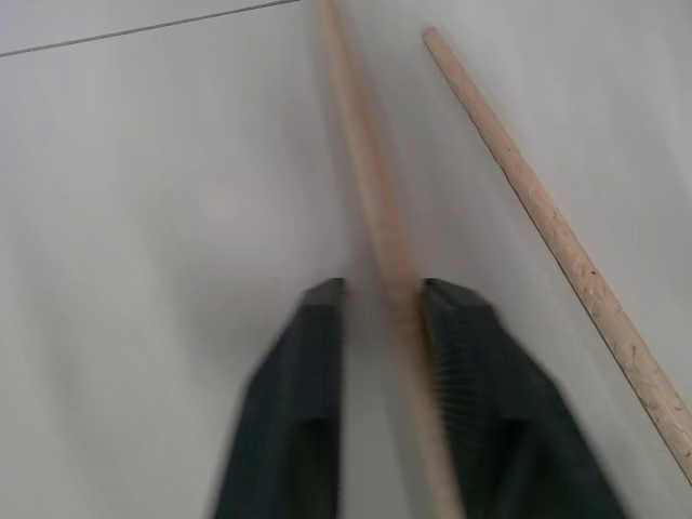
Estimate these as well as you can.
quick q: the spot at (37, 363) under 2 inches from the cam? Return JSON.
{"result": false}
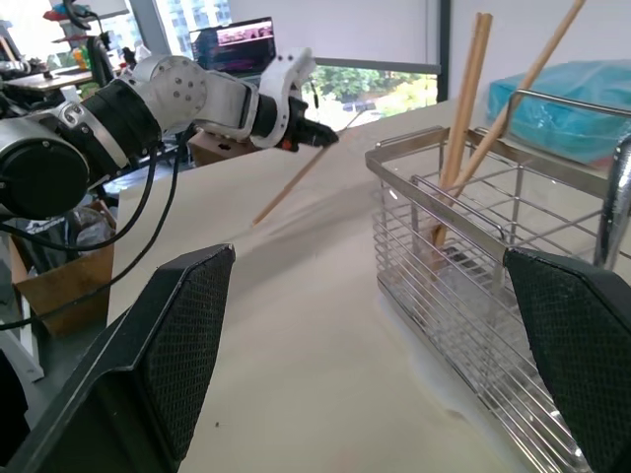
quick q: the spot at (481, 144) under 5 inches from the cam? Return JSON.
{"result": false}
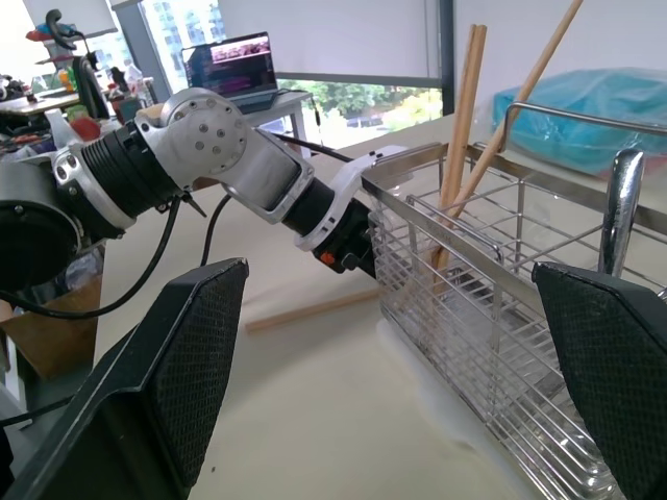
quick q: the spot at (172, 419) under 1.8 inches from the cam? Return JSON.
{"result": false}
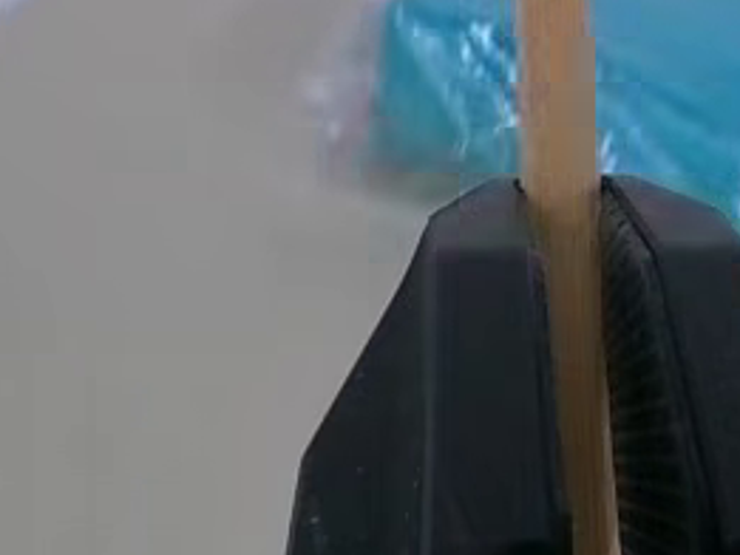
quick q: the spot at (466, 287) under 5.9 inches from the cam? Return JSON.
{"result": true}
